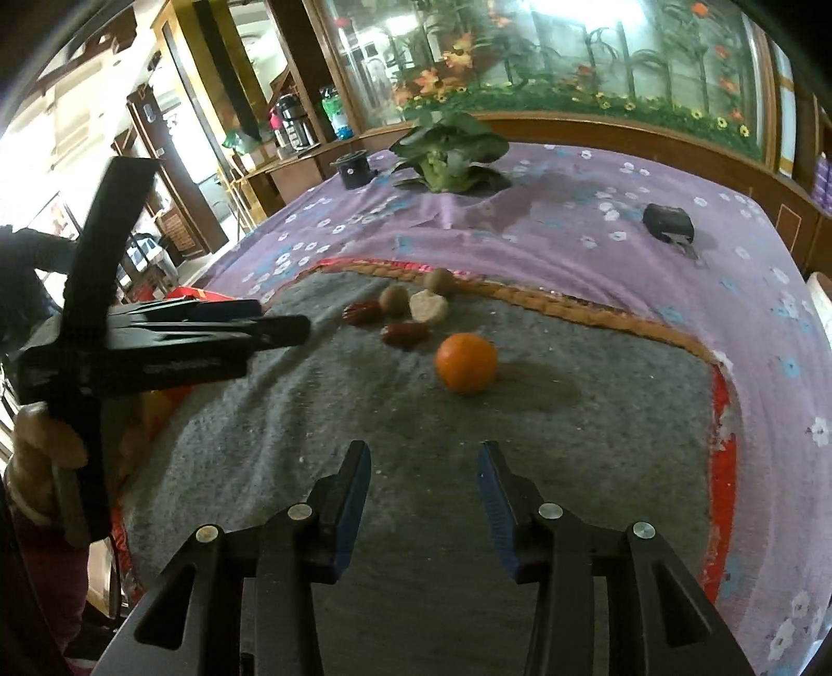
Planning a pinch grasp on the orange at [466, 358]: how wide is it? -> 3.3cm
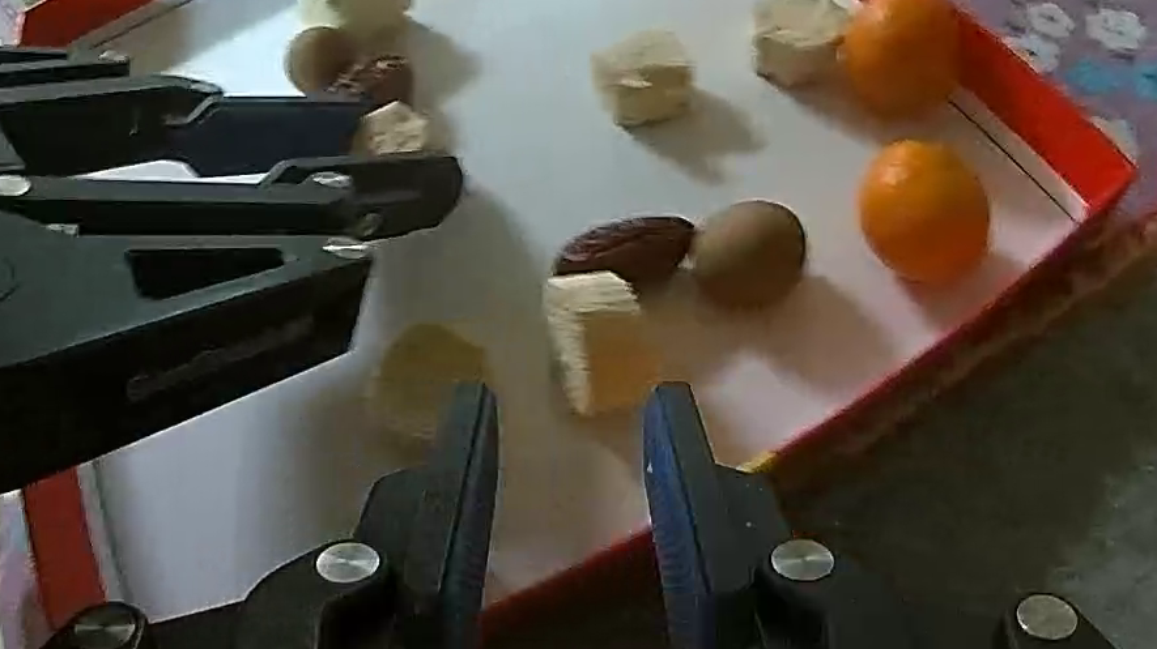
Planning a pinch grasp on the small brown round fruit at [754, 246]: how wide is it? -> 2.6cm
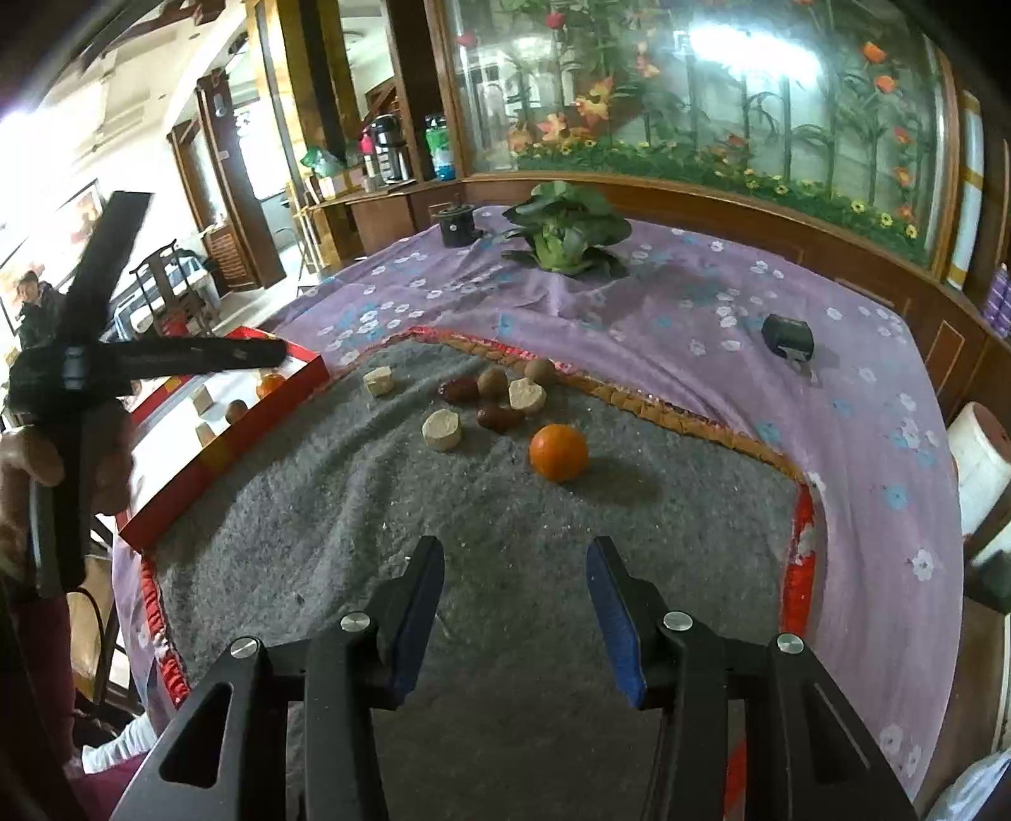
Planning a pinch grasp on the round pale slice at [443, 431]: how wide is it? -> 2.6cm
